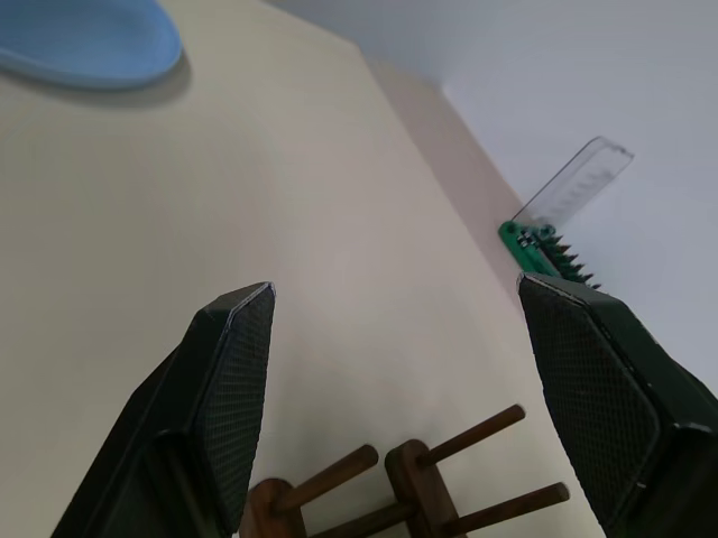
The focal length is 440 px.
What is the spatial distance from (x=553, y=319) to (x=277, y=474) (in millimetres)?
178

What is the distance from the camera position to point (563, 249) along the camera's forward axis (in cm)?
57.5

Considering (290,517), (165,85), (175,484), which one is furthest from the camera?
(165,85)

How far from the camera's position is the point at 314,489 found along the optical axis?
17.5cm

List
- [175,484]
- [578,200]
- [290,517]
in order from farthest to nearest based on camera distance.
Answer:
[578,200], [290,517], [175,484]

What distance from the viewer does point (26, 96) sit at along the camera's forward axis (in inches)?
10.45

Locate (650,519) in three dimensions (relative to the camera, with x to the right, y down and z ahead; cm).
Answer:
(4.2, 3.6, 6.2)

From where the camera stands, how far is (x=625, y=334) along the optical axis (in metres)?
0.067

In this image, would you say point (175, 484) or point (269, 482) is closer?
point (175, 484)

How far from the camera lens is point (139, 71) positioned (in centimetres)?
32.2

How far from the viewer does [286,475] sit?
0.718 ft

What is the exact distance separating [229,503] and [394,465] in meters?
0.198

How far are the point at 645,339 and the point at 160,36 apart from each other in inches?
16.13

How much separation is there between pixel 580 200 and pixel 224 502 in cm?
63.0

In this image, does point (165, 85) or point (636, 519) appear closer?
point (636, 519)

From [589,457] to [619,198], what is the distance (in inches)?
22.96

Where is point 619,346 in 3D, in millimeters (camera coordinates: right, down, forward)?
(40, 12, 66)

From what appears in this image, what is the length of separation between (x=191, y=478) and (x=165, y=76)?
368 mm

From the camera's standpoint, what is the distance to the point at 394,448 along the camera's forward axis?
0.258m

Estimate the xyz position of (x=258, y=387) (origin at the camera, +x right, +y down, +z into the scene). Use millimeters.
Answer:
(-18, 23, 87)

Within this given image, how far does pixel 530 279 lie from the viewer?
0.326 ft

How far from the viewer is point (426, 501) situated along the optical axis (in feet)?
0.766

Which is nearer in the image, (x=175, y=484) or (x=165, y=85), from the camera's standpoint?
(x=175, y=484)
